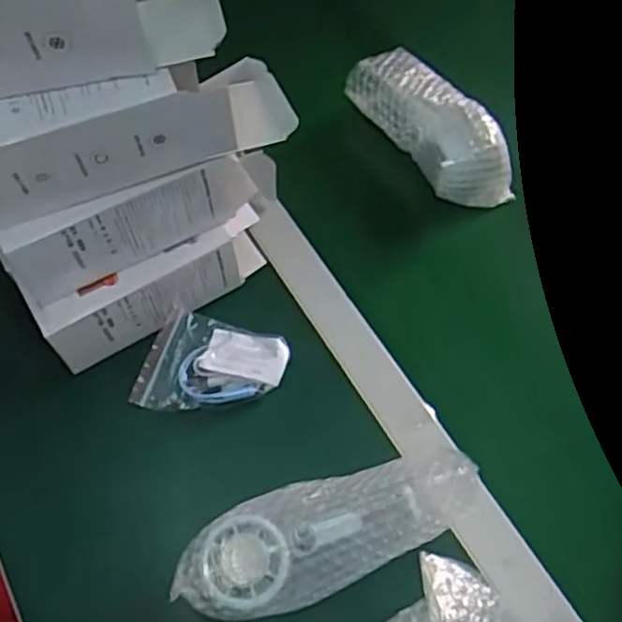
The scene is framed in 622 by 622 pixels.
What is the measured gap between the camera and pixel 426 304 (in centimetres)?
66.9

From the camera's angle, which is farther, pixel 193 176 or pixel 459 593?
pixel 193 176

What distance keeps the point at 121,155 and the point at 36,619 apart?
1.226 ft

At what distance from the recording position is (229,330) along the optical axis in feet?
1.858

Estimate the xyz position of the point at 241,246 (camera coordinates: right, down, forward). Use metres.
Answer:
(-0.066, -0.061, 0.631)

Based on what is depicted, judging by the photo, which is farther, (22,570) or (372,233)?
(372,233)

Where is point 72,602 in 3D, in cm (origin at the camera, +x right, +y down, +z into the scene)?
(-19.0, 23.3, 53.0)

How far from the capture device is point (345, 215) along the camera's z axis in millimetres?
713

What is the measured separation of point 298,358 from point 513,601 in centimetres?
24.1

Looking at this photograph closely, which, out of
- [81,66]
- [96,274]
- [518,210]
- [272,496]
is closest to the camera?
[81,66]

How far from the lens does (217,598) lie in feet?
1.349

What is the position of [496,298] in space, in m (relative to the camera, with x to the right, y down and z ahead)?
(0.177, -0.012, 0.634)

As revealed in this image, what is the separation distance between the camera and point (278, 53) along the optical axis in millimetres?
1074

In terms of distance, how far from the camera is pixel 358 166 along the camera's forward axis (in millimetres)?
694

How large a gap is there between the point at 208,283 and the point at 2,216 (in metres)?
0.174

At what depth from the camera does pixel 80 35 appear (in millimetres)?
387

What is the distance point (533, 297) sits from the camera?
2.022 feet

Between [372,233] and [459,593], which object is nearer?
[459,593]

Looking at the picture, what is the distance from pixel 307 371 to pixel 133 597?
0.752 ft

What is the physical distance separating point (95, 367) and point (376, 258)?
0.304 metres

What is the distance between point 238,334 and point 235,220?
96 mm

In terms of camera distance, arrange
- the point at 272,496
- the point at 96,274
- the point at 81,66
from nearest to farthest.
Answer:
the point at 81,66
the point at 272,496
the point at 96,274

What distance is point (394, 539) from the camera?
43.5 cm
